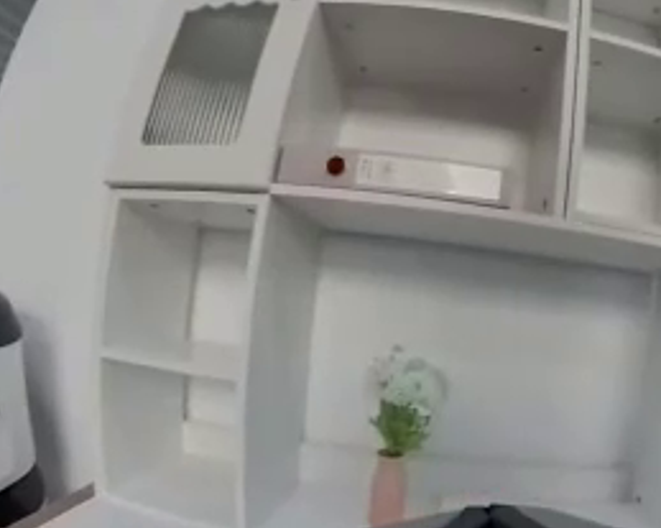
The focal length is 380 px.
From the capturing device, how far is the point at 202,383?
2.834 feet

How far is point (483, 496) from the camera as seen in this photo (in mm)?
637

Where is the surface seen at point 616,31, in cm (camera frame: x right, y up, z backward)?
(60.3, 58.8, -67.9)

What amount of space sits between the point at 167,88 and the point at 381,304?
0.534 m

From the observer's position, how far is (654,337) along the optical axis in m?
0.565

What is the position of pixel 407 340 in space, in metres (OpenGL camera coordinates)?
(0.143, -0.149, -0.739)

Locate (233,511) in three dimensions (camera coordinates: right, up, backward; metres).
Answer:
(-0.188, -0.397, -0.602)

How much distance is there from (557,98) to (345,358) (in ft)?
1.996

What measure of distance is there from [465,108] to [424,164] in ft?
1.100

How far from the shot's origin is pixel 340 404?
76.6 cm

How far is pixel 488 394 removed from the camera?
2.218 feet

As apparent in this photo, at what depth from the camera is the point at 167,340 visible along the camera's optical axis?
79.8 cm

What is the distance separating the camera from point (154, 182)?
0.627 metres

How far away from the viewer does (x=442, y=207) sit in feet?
1.636

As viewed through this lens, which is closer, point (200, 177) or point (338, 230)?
point (200, 177)

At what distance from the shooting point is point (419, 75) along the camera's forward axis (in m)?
0.739

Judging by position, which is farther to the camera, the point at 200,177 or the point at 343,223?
the point at 343,223

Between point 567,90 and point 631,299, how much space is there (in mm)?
444

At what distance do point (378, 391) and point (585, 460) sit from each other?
46.5 cm

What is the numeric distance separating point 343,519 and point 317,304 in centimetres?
40.7

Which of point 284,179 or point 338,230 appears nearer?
point 284,179
